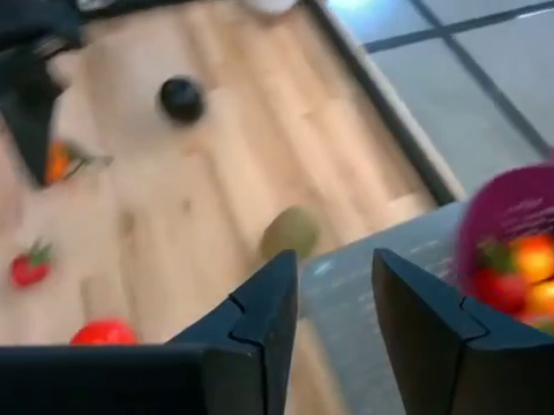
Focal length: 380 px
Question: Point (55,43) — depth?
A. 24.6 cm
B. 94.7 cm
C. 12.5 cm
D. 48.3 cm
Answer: A. 24.6 cm

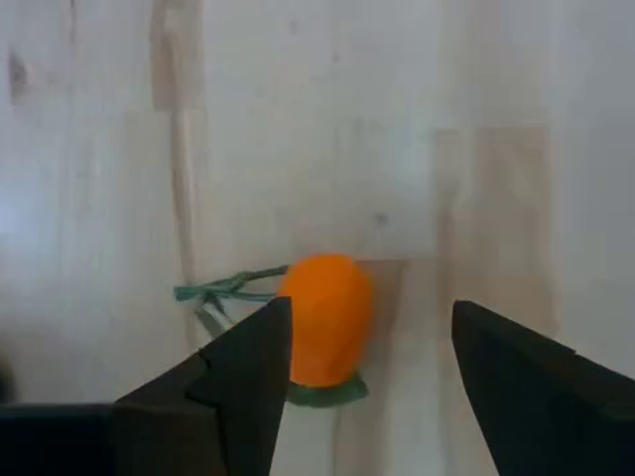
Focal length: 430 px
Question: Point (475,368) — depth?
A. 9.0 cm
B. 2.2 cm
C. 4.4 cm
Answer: A. 9.0 cm

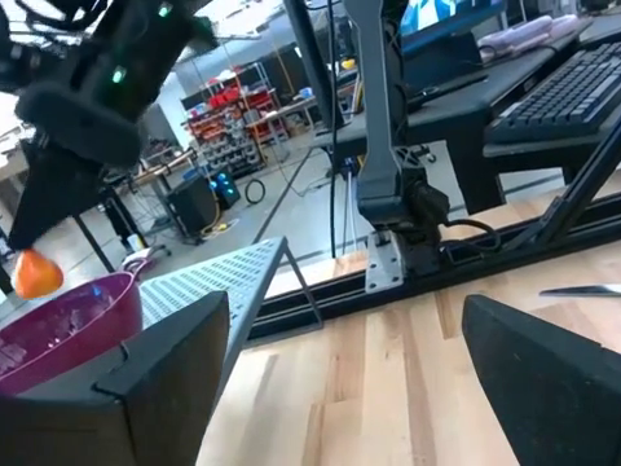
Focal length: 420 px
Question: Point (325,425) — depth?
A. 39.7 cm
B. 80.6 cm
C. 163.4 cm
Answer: A. 39.7 cm

